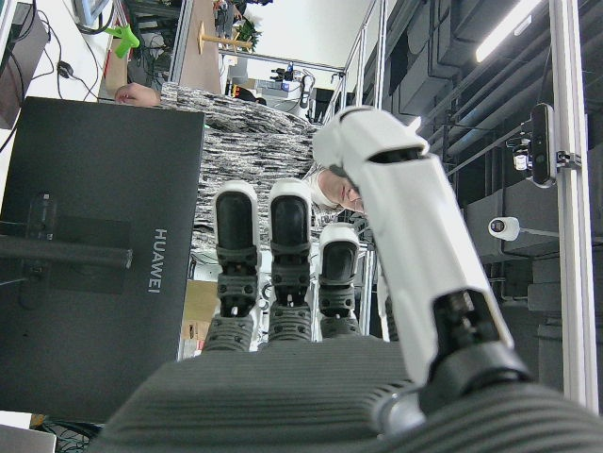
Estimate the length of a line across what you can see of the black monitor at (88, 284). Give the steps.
Physical span ≈ 53.0 cm
Opposite edges: (74, 419), (109, 104)
Span in pixels = sqrt((109 - 74)^2 + (419 - 104)^2) = 317 px
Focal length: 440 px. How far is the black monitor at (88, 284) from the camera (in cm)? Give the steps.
Depth = focal length * physical span / span in pixels = 440 * 53.0 / 317 = 73.6 cm
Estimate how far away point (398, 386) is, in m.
0.11
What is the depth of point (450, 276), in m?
0.10
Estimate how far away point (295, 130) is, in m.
1.51
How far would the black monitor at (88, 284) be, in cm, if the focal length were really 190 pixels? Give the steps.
Depth = focal length * physical span / span in pixels = 190 * 53.0 / 317 = 31.8 cm
